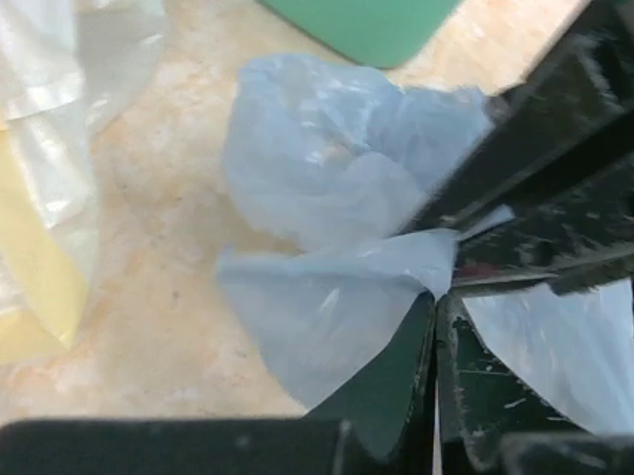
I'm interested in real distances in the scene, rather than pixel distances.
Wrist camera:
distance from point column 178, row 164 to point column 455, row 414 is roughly 38.5 centimetres
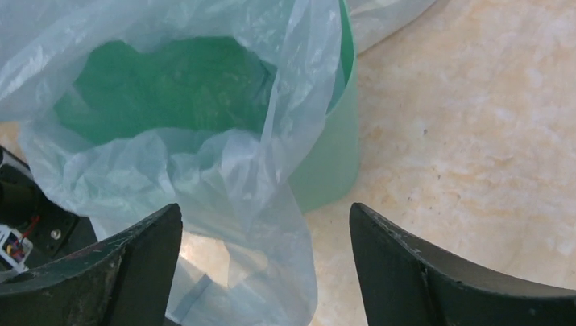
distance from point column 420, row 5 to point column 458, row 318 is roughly 42.9 centimetres
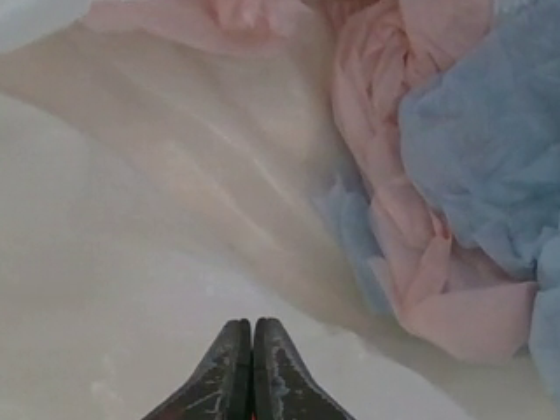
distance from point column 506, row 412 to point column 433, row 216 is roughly 11.5 centimetres
